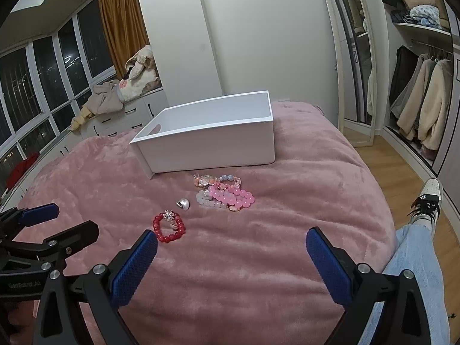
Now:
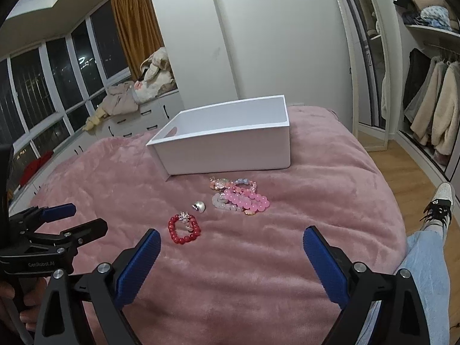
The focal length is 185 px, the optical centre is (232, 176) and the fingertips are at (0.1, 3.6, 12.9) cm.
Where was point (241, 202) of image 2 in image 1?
[226, 198]
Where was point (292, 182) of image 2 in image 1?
[278, 177]
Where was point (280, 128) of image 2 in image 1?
[264, 123]
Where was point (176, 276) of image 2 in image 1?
[162, 275]
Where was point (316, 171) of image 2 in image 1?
[303, 165]
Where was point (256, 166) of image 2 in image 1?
[240, 161]
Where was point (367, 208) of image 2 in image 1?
[356, 202]
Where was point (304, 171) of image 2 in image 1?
[290, 166]
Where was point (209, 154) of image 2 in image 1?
[193, 150]
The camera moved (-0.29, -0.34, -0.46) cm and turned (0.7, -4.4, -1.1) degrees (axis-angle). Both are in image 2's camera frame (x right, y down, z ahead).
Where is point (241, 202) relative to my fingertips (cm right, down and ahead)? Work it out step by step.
In image 1: (226, 198)
Lens distortion: small
With the camera's turn undone = (226, 198) rotated by (-0.7, 4.4, 1.1) degrees = (240, 200)
Disparity in y = 200 - 202 = -2 px, too small to triangulate
Depth by eye ≈ 31.1 cm
Right of the camera = (x - centre x) × depth / focal length = (241 - 232) × 31.1 / 185 = 1.5 cm
Down from the camera = (y - centre y) × depth / focal length = (202 - 176) × 31.1 / 185 = 4.4 cm
From the fingertips = (right, down, depth) - fingertips = (1.5, 4.4, 31.1) - (0.1, 3.6, 12.9) = (1.4, 0.8, 18.2) cm
Between the fingers? no
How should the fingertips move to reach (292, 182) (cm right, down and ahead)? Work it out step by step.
In image 1: (278, 177)
Lens distortion: small
With the camera's turn undone = (278, 177) rotated by (-0.7, 4.4, 1.1) degrees = (293, 180)
Disparity in y = 180 - 182 = -2 px, too small to triangulate
Depth by eye ≈ 30.5 cm
Right of the camera ≈ 10.4 cm
Down from the camera ≈ 0.9 cm
From the fingertips = (right, down, depth) - fingertips = (10.4, 0.9, 30.5) - (0.1, 3.6, 12.9) = (10.3, -2.7, 17.6) cm
Between the fingers? no
